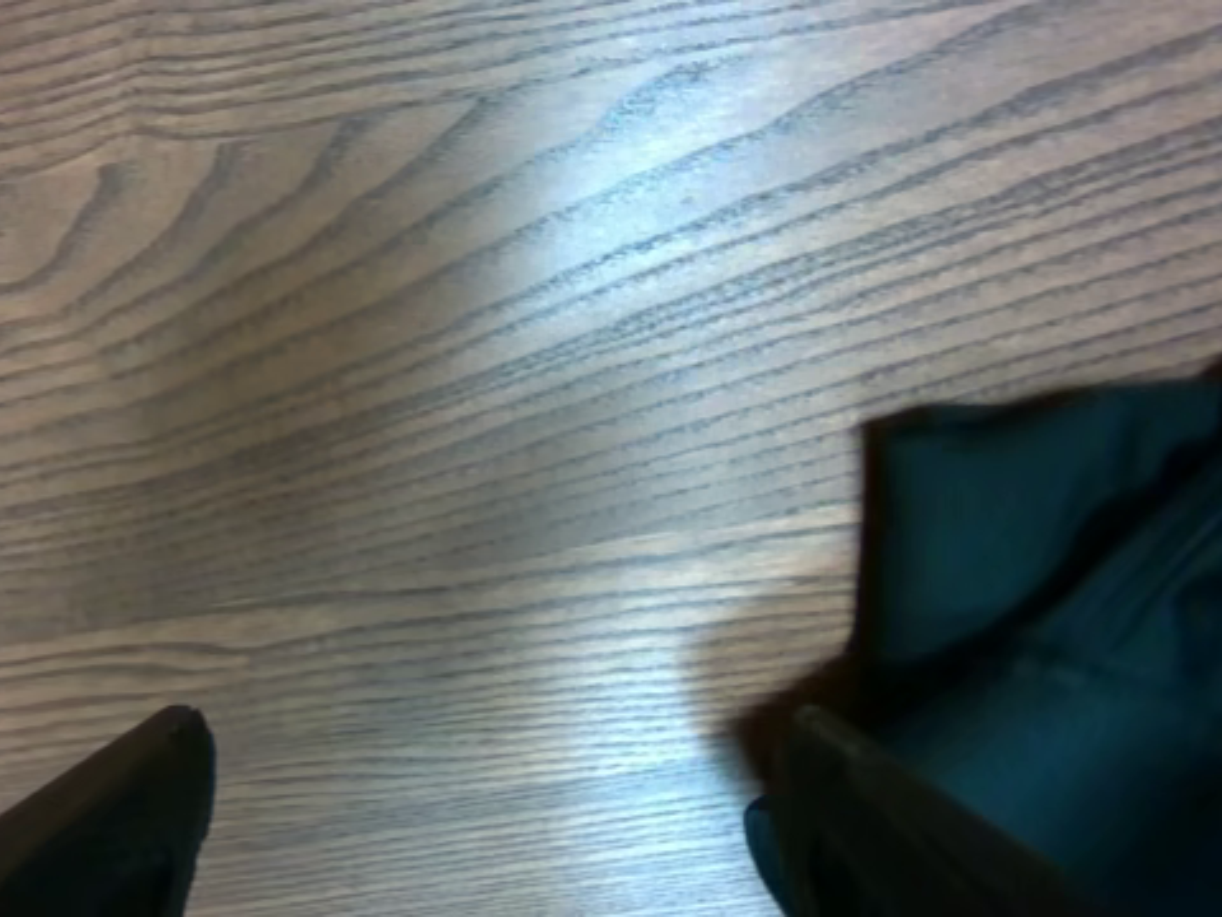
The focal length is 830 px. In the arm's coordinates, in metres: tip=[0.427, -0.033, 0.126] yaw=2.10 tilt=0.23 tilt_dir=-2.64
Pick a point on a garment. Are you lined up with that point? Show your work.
Garment: pixel (1085, 622)
Where the gripper would land: (490, 476)
Error right in the image ~ 0.159 m
Error up in the image ~ -0.035 m
Image right, in the arm's axes = (cos(yaw), sin(yaw)) = (cos(2.10), sin(2.10)) = (-0.505, 0.863)
Image up, in the arm's axes = (-sin(yaw), cos(yaw)) = (-0.863, -0.505)
Move = error right * image right + error up * image up = 0.159 * (-0.505, 0.863) + (-0.035) * (-0.863, -0.505) = (-0.050, 0.155) m
Goal = tip + move = (0.427, -0.033) + (-0.050, 0.155) = (0.377, 0.122) m
Length of the move = sqrt((-0.050)**2 + 0.155**2) = 0.163 m
Lined up (within 0.02 m)? 0.163 >= 0.02, so no
